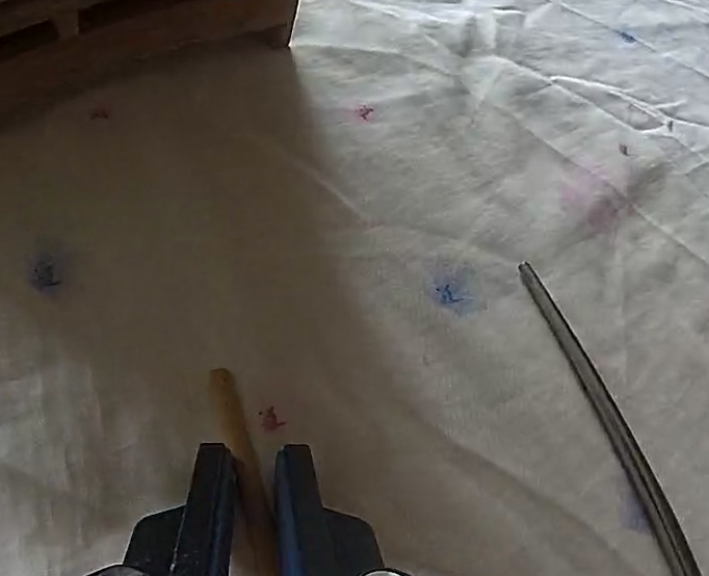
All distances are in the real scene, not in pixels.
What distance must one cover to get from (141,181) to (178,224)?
0.053 ft

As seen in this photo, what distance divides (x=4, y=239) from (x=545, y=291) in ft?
0.450

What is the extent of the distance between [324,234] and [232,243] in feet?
0.076

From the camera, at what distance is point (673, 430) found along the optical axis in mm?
155

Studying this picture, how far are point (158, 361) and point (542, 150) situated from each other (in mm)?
134

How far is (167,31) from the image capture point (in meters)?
0.162

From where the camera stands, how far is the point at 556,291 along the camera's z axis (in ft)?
0.550

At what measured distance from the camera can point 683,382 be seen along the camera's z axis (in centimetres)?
16.4

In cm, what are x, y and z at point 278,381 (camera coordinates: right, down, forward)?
(-1.6, 2.0, 13.6)

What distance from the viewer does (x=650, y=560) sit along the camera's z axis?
0.135 m

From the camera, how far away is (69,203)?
0.476 ft

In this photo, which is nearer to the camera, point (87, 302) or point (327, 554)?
point (327, 554)

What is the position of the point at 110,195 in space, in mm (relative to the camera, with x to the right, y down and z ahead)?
(-59, -23, 149)

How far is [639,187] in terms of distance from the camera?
0.198 meters

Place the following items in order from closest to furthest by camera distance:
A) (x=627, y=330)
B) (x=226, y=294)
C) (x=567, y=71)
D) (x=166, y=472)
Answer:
1. (x=166, y=472)
2. (x=226, y=294)
3. (x=627, y=330)
4. (x=567, y=71)

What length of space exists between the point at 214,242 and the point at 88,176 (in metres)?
0.038

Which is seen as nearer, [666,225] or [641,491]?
[641,491]

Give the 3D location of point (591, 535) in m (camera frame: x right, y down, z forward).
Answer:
(0.057, 0.057, 0.135)

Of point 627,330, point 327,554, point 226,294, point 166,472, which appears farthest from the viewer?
point 627,330

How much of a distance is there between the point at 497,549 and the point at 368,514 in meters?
0.030

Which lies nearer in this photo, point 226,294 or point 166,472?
point 166,472

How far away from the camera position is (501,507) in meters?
0.134

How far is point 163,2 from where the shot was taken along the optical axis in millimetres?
153
